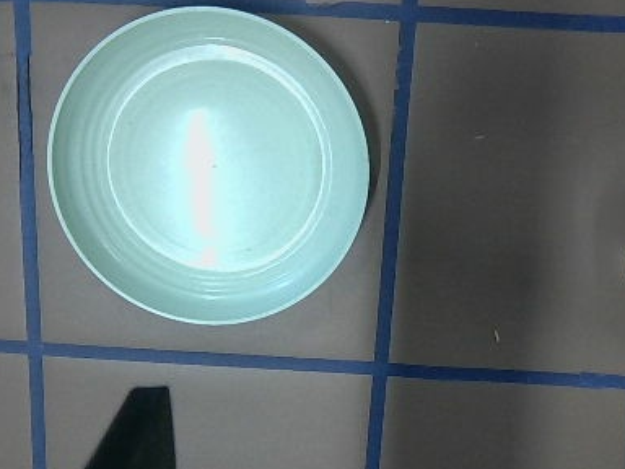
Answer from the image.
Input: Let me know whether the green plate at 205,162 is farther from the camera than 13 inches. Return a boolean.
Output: true
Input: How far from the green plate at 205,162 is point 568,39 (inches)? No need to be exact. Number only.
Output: 10
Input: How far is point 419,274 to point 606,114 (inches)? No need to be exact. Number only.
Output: 6
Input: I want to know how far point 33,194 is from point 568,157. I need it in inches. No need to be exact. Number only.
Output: 14
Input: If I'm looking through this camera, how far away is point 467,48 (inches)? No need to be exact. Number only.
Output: 19
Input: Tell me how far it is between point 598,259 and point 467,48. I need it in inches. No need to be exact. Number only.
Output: 6
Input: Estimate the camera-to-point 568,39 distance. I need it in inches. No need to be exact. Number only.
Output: 18
